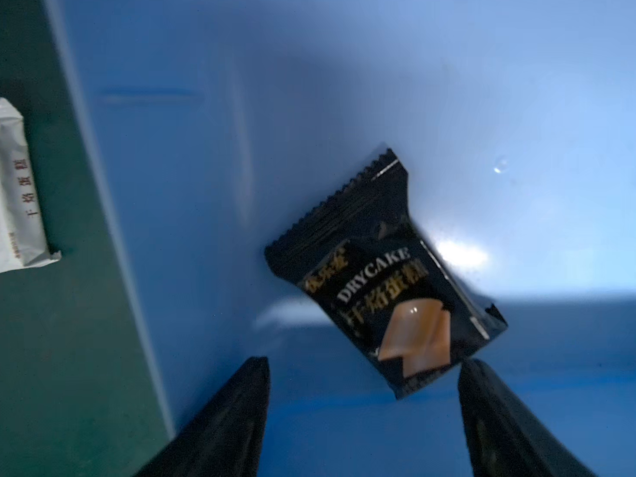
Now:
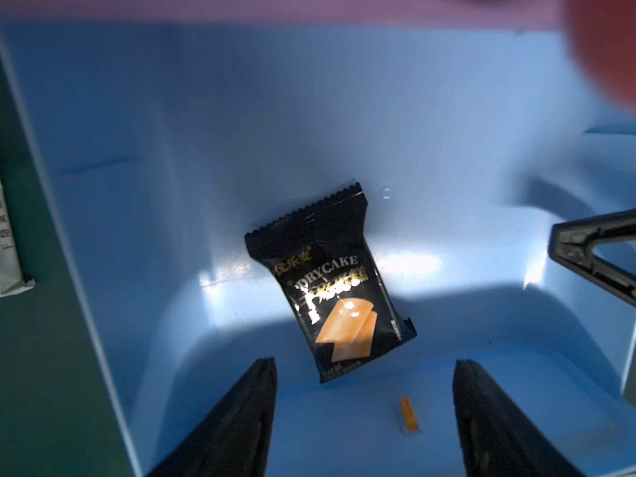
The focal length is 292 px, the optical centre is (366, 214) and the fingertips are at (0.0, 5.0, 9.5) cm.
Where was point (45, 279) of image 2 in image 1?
[72, 252]
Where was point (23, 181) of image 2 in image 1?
[50, 140]
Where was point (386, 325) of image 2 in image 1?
[465, 324]
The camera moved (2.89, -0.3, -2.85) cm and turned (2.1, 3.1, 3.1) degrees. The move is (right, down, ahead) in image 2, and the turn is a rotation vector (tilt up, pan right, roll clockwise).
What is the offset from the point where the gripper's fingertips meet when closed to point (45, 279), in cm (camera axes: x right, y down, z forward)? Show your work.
Match in image 1: (72, 252)
Lens distortion: small
Corrected for the turn = (72, 252) rotated by (-2.1, -3.1, -3.1) degrees = (39, 283)
Shift in x = 39 − 45 = -6 px, too small to triangulate
Depth by eye ≈ 18.0 cm
Right of the camera ≈ -19.9 cm
Down from the camera ≈ 3.8 cm
Offset = (right, down, depth) − fingertips = (-19.9, 3.8, 18.0) − (0.0, 5.0, 9.5) = (-19.9, -1.2, 8.5) cm
Would the fingertips close on that exact spot? no
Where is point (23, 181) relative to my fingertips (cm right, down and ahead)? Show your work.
Match in image 1: (50, 140)
Lens distortion: small, but non-square pixels can throw off triangulation
Depth by eye ≈ 16.9 cm
Right of the camera ≈ -20.0 cm
Down from the camera ≈ -1.8 cm
Offset = (right, down, depth) − fingertips = (-20.0, -1.8, 16.9) − (0.0, 5.0, 9.5) = (-20.0, -6.8, 7.4) cm
Would the fingertips close on that exact spot? no
